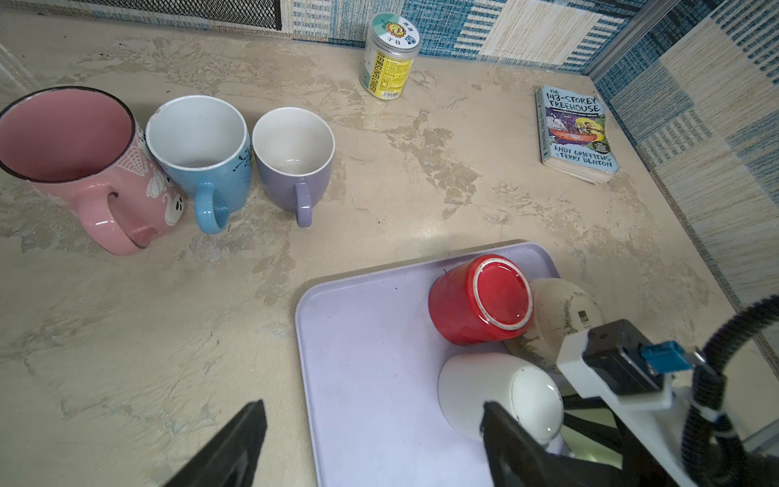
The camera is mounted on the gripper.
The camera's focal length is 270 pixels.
Prompt: Measuring sideways from the pink mug @ (71, 134), which edge of the frame, right or left, could a ruler reach in the shortest distance?
a) right
b) left
Response: b) left

Prompt: On the horizontal interval spanning the centers of the red mug @ (480, 300) and the pink mug @ (71, 134), which end, right or left, is the pink mug @ (71, 134) at?
a) left
b) right
Response: a) left

